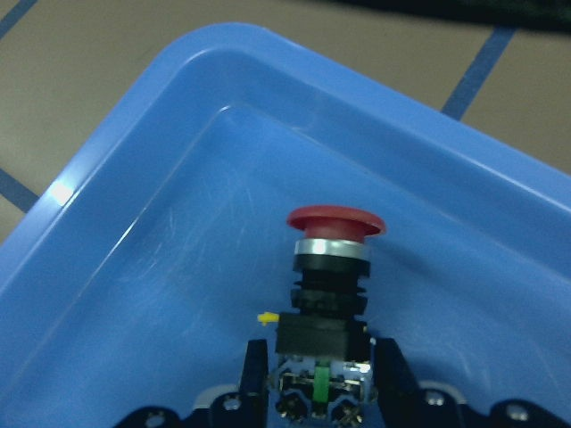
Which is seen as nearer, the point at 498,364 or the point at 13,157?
the point at 498,364

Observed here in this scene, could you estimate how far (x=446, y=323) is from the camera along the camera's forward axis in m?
0.16

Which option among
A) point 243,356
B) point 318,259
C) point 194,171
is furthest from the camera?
point 194,171

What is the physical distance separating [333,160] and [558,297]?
0.348 feet

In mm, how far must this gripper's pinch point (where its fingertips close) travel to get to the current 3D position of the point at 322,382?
28

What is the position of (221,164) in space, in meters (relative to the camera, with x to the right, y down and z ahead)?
(-0.030, -0.024, 0.190)

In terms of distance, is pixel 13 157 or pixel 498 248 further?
pixel 13 157

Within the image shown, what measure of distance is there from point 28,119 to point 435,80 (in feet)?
0.69

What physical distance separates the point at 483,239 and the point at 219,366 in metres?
0.12

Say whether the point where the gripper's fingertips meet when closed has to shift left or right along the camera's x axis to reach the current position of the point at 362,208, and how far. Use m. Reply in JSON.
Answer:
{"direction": "right", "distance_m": 0.020}

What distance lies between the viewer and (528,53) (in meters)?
0.20

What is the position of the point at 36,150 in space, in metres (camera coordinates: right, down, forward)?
(-0.128, -0.033, 0.209)

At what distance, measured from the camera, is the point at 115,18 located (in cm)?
23.1

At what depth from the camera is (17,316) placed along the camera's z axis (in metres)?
0.16

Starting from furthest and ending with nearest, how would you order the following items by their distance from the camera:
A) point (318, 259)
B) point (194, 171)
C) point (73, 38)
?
point (73, 38), point (194, 171), point (318, 259)

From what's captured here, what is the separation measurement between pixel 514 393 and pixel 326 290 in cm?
8.1

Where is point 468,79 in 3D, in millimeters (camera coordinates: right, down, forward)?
(89, -67, 202)

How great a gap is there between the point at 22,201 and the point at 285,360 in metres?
0.15

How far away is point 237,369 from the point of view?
165 mm

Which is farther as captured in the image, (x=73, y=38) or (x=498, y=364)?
(x=73, y=38)

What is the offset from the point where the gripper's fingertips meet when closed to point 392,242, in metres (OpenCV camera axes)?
(0.031, -0.046, 0.014)

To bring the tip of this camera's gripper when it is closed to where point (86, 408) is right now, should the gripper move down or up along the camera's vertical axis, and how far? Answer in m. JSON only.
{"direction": "down", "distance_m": 0.020}

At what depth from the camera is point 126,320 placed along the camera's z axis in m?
0.17

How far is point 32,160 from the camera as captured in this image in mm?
208

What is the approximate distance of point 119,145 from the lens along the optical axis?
0.554 feet

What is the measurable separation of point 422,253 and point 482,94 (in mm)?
88

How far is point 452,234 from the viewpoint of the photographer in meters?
0.17
